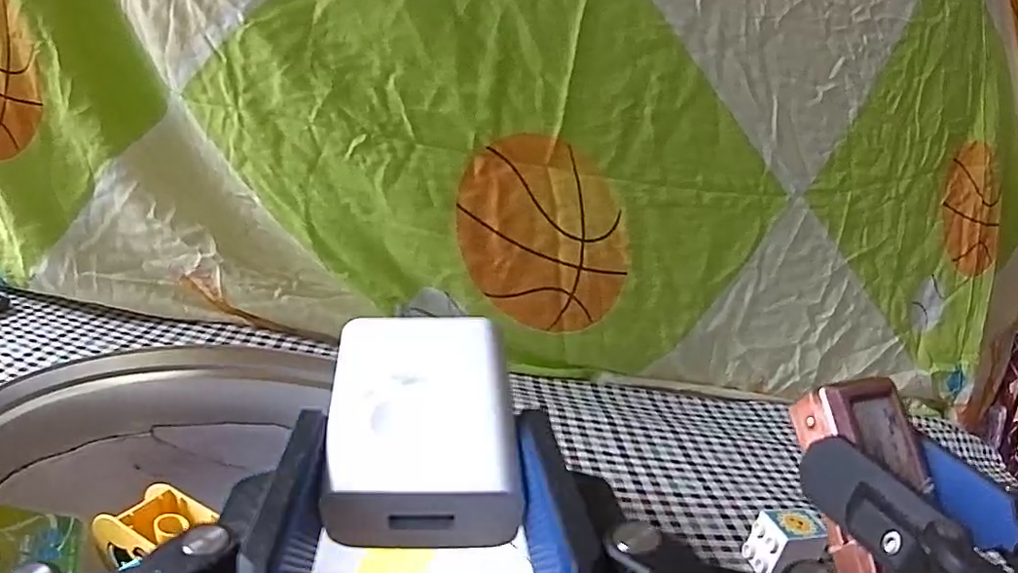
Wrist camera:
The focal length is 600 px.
Comparing the white charger and the round metal-walled container, the more distant object is the round metal-walled container.
The estimated width of the white charger is 35 mm.
Measured point to point, the round metal-walled container at (78, 438) and the white charger at (418, 434) are 236 mm apart.
